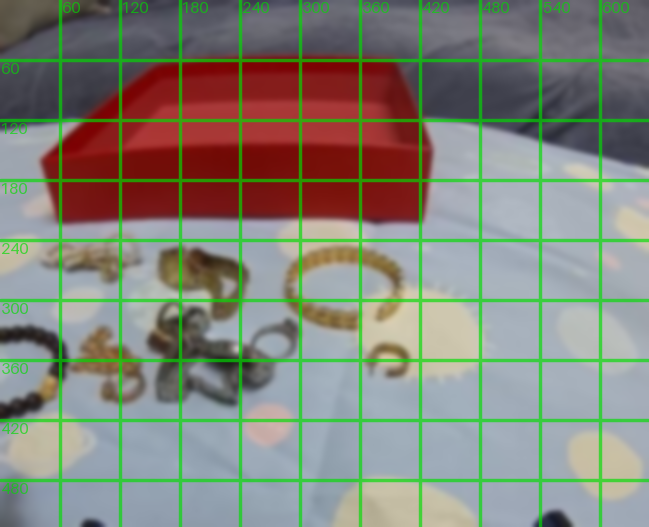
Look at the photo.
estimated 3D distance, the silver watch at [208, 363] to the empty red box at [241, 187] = 12.3 centimeters
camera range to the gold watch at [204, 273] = 25.1 centimeters
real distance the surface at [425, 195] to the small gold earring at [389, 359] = 11.8 centimeters
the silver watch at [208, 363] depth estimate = 21.2 centimeters
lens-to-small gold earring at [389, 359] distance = 21.7 centimeters
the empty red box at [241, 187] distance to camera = 29.6 centimeters
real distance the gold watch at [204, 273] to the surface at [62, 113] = 87.5 centimeters
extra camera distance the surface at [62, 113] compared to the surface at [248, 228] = 61.1 centimeters
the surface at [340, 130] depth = 43.3 centimeters
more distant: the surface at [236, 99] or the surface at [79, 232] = the surface at [236, 99]
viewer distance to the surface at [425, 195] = 29.5 centimeters
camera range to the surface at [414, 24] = 90.1 centimeters
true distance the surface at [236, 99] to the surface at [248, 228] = 25.0 centimeters
